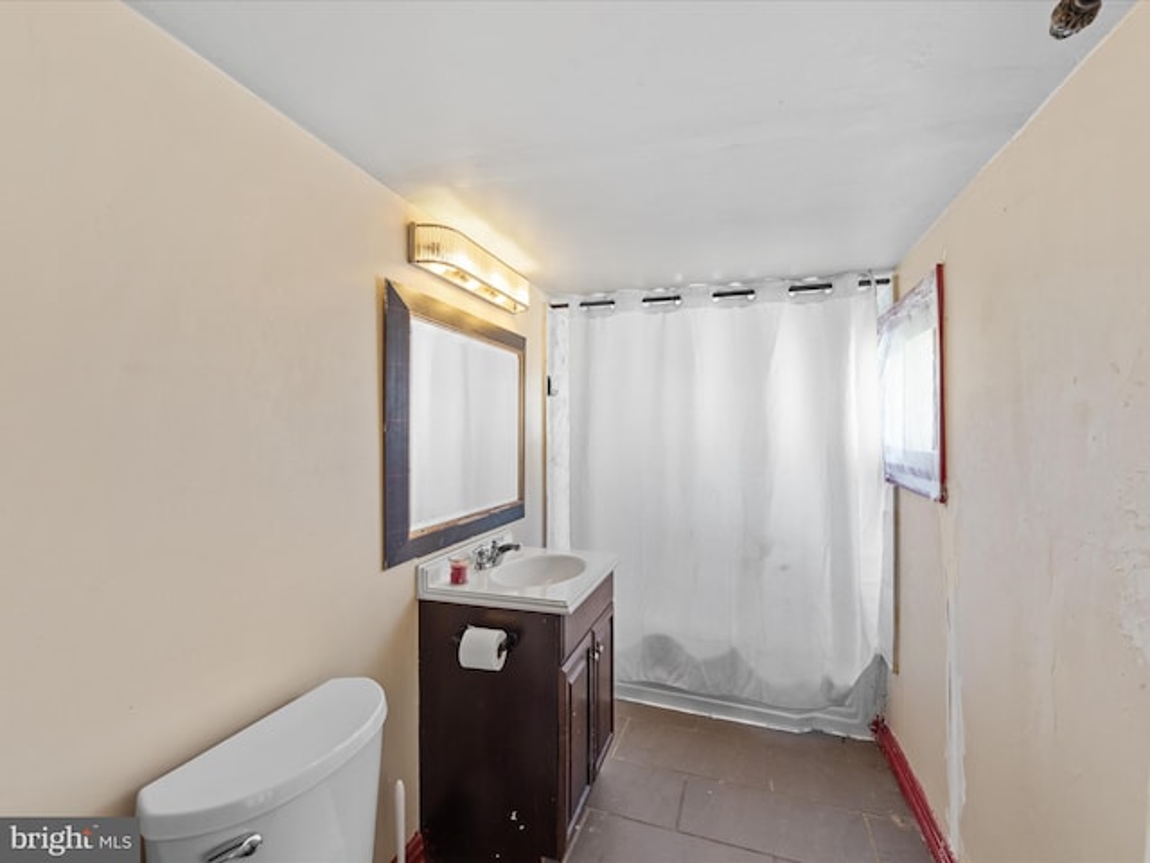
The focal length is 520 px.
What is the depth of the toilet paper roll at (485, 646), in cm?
160.8
